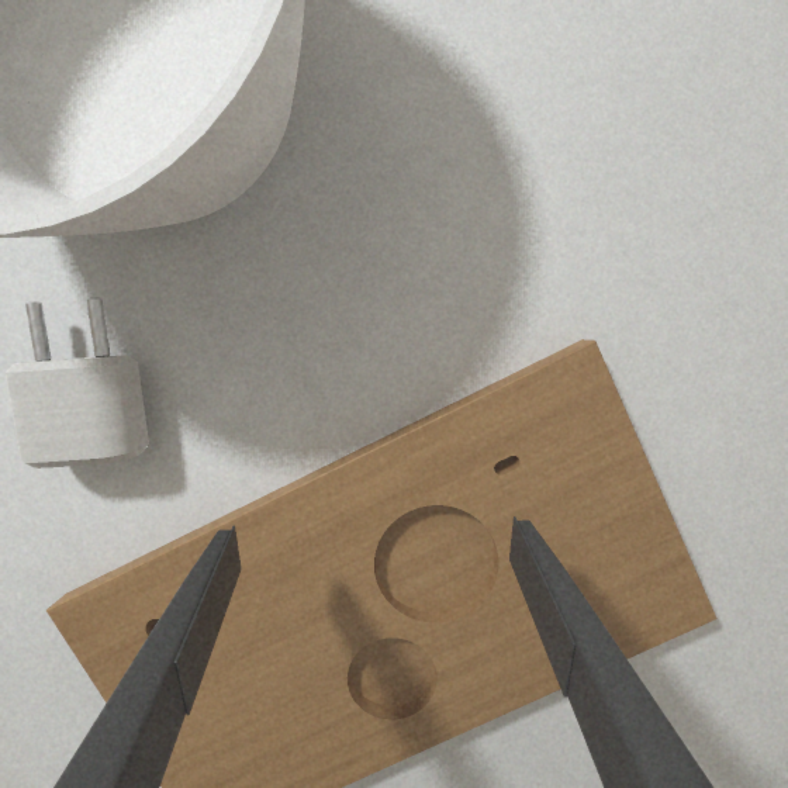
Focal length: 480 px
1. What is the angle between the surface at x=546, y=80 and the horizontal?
0 degrees
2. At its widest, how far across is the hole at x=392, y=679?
1.3 inches
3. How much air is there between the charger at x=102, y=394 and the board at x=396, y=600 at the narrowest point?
1.3 inches
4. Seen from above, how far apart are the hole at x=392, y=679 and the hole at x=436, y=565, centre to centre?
1.8 inches
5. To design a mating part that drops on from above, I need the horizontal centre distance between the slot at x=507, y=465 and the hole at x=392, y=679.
3.4 inches
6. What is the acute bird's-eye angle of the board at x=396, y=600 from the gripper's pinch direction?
26 degrees
